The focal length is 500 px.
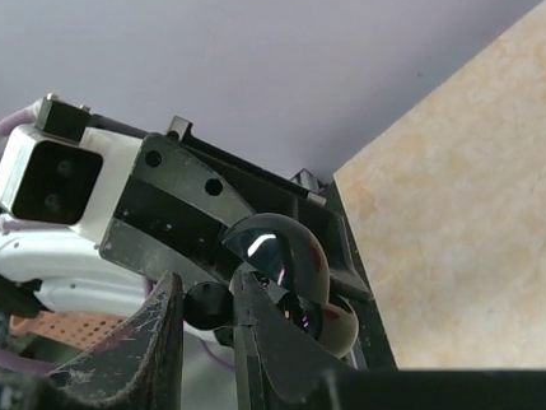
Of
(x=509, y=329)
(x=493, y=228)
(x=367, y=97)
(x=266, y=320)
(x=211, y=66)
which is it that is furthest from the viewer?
(x=367, y=97)

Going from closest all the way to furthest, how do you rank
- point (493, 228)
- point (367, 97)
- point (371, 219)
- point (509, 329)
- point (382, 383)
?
point (382, 383), point (509, 329), point (493, 228), point (371, 219), point (367, 97)

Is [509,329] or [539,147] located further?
[539,147]

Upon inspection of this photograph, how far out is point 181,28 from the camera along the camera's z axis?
62.9 centimetres

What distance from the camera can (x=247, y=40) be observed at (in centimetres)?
65.0

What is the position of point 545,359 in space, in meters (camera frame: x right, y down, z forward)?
(0.207, 0.118, 0.396)

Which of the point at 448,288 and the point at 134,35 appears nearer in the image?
the point at 448,288

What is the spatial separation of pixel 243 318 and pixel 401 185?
536 millimetres

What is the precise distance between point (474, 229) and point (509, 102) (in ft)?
0.512

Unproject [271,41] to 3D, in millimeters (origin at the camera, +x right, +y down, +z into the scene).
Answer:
(-3, -213, 655)

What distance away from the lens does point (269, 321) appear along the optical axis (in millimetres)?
102

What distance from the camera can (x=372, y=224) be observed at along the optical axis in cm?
61.5

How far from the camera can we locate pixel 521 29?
23.91 inches

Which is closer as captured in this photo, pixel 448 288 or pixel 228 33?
pixel 448 288

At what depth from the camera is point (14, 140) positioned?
22.2 centimetres

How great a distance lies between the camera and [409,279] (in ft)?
1.743

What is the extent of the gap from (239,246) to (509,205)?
40.4 cm

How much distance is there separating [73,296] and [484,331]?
38.8 centimetres

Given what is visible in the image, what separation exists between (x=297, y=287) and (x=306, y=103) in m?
0.600

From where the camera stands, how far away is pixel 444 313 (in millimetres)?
479

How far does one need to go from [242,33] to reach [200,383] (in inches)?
18.69

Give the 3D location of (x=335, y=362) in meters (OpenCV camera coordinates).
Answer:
(0.010, 0.025, 0.082)

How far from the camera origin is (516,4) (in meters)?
0.659
